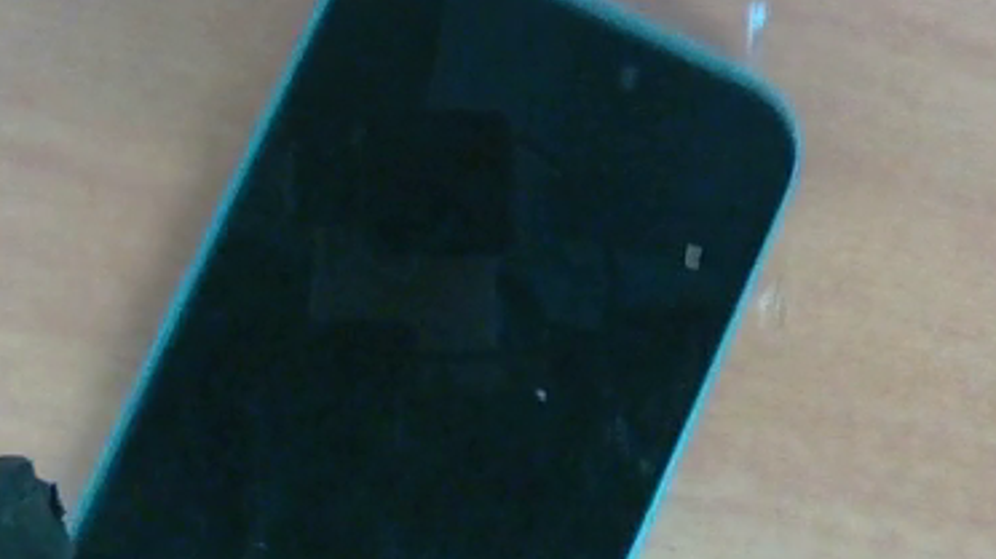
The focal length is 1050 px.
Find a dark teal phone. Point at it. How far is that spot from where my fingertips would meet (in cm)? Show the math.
Where the fingertips would meet: at (555, 522), depth ≈ 9.5 cm
Dark teal phone: at (362, 522), depth ≈ 14.0 cm
Ahead = object depth − fingertip depth = 14.0 − 9.5 = 4.5 cm
Right of the fingertips ≈ -2.5 cm
Down from the fingertips ≈ 1.7 cm
Total distance = √(ahead² + right² + down²) = √(4.5² + (-2.5)² + 1.7²) = 5.4 cm
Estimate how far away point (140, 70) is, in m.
0.147
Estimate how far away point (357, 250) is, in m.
0.141
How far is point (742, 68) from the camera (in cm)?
16.0
